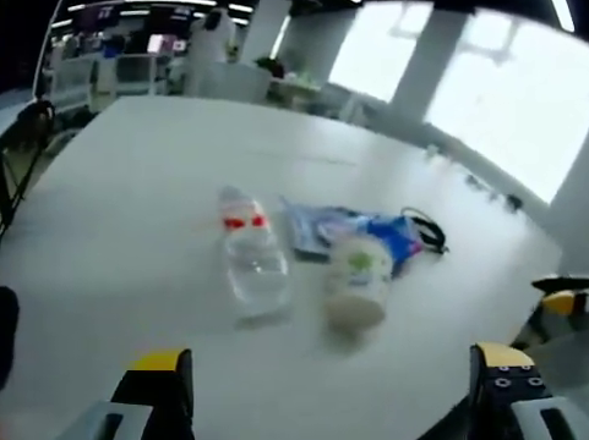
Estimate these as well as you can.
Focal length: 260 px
### Check the length of the paper cup.
I'd say 9.9 cm.

### What's the camera depth reading for the paper cup?
It's roughly 24.7 cm from the lens.

### Could you estimate how far the bottle seen at <256, 264> is from the camera?
I'd say 23.2 cm.

